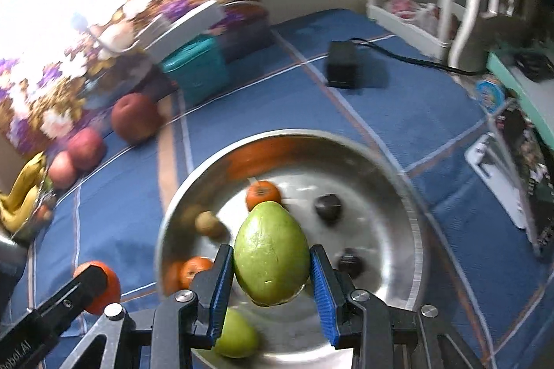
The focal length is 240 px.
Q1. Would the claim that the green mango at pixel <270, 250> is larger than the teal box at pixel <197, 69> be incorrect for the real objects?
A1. yes

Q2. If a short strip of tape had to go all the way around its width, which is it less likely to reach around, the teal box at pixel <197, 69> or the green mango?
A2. the teal box

